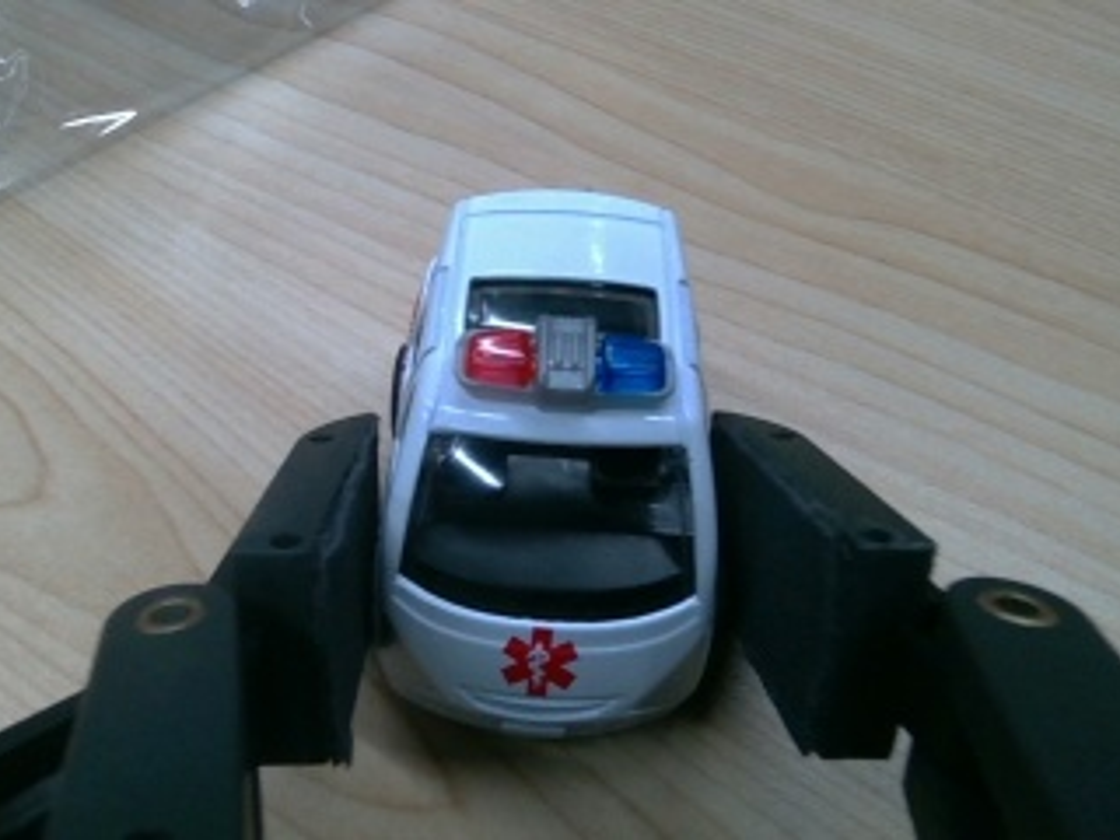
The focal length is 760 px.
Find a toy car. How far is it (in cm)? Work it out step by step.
Location: (547, 516)
Endpoints: (545, 736), (558, 194)
Apparent span = √((558 − 545)² + (736 − 194)²) = 542 px
Physical span ≈ 6.1 cm
Depth = focal length × physical span / apparent span = 760 × 6.1 / 542 = 8.6 cm
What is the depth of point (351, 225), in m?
0.146
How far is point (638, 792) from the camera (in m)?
0.096
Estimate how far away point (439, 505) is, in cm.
8.0
